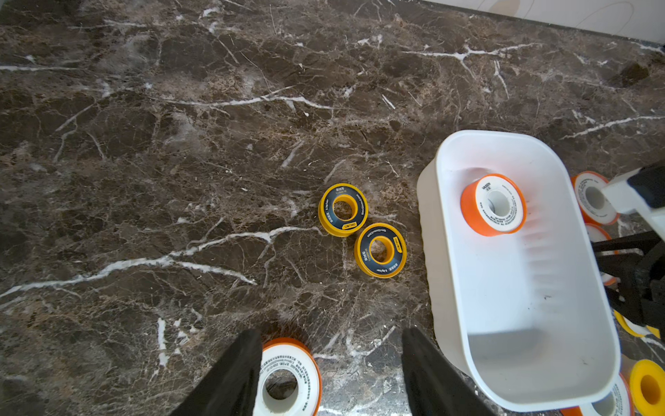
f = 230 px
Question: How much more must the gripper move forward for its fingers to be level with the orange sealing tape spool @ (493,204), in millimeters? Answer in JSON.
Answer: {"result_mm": 197}

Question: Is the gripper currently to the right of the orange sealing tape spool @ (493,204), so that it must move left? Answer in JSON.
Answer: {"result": false}

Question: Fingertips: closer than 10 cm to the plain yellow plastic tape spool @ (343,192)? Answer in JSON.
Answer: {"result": false}

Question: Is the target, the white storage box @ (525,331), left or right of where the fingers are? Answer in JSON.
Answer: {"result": "right"}

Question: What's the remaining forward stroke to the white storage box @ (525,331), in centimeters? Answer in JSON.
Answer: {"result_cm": 11.6}

